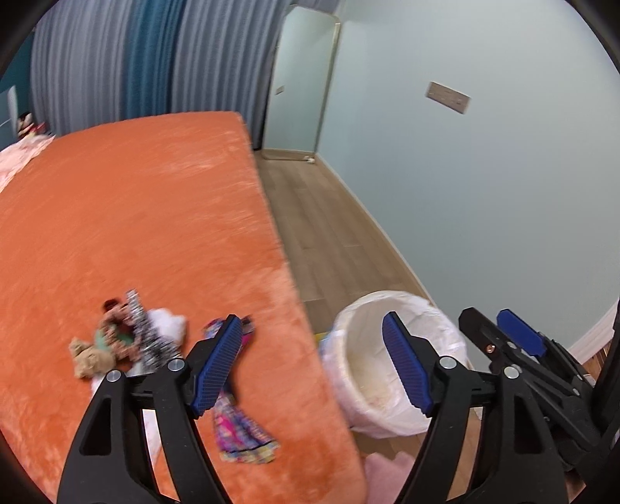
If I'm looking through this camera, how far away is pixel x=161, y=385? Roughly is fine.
around 6 centimetres
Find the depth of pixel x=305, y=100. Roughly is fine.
around 177 centimetres
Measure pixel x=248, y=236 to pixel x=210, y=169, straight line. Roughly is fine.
around 34 centimetres
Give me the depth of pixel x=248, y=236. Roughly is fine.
around 48 centimetres
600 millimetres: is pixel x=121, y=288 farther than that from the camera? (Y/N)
N
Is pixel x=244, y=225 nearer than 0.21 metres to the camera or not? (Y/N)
N
